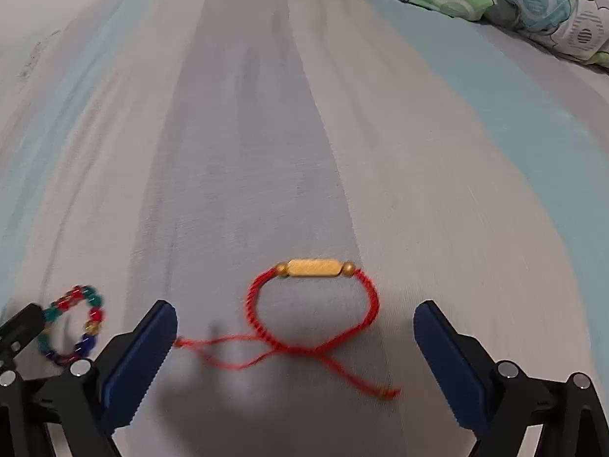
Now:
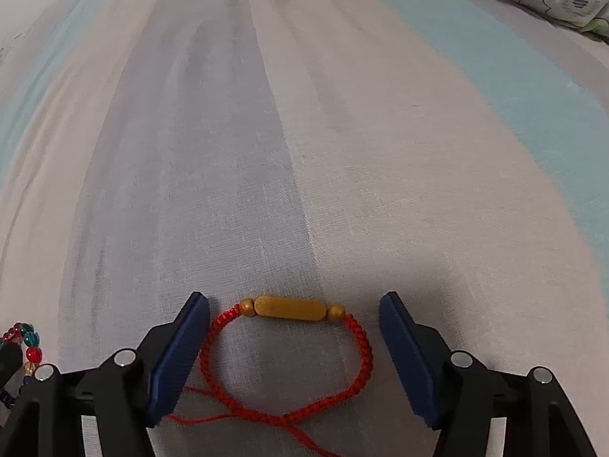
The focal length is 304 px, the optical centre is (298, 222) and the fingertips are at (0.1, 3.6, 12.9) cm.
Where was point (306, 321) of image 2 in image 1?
[327, 276]
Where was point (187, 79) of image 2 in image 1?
[243, 93]
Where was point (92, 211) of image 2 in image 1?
[162, 196]
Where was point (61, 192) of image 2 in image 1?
[126, 179]
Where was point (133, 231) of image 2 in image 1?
[205, 212]
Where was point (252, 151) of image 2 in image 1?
[305, 157]
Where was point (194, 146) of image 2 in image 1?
[255, 150]
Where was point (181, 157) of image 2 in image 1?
[243, 157]
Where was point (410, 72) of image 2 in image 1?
[428, 103]
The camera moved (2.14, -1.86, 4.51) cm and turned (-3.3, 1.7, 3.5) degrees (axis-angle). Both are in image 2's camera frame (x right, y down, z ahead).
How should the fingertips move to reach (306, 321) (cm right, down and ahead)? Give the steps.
Match in image 1: (327, 276)
Lens distortion: small
Corrected for the turn = (327, 276) rotated by (3.3, -1.7, -3.5) degrees = (320, 256)
Parallax in y = 256 - 321 = -65 px
Pixels from centre = 256 - 222 = 34 px
Depth = (focal length * move down - pixels from centre * move ahead) / parallax = (304 * (-1.86) - 34 * 4.51) / (-65) = (-565.44 - 153.34) / (-65) = -718.78 / (-65) = 11.1 cm
Right of the camera = (x - centre x) * depth / focal length = (306 - 298) * 11.1 / 304 = 0.3 cm
Down from the camera = (y - centre y) * depth / focal length = (321 - 222) * 11.1 / 304 = 3.6 cm
From the fingertips = (right, down, depth) - fingertips = (0.3, 3.6, 11.1) - (0.1, 3.6, 12.9) = (0.2, 0.0, -1.8) cm
If I closed now, would that point be between the fingertips? yes
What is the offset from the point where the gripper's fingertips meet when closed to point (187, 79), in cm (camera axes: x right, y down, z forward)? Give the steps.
Match in image 1: (243, 93)
Lens distortion: too large to triangulate
Depth ~ 21.3 cm
Right of the camera ~ -9.0 cm
Down from the camera ~ -11.5 cm
From the fingertips = (right, down, depth) - fingertips = (-9.0, -11.5, 21.3) - (0.1, 3.6, 12.9) = (-9.1, -15.1, 8.4) cm
If I closed now, would that point be between the fingertips? no
